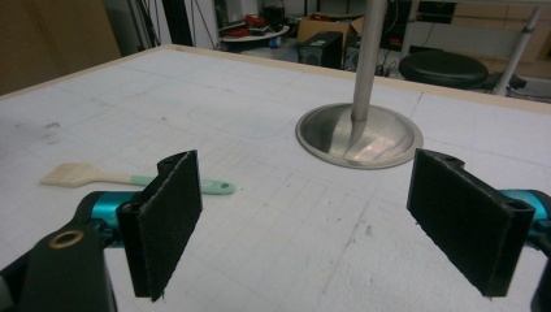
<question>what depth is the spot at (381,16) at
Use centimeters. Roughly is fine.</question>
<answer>26 centimetres</answer>
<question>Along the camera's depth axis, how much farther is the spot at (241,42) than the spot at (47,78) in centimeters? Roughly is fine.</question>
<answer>136 centimetres</answer>
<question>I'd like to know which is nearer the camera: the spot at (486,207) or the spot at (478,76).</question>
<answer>The spot at (486,207)</answer>
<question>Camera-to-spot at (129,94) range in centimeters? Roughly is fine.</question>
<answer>47 centimetres</answer>
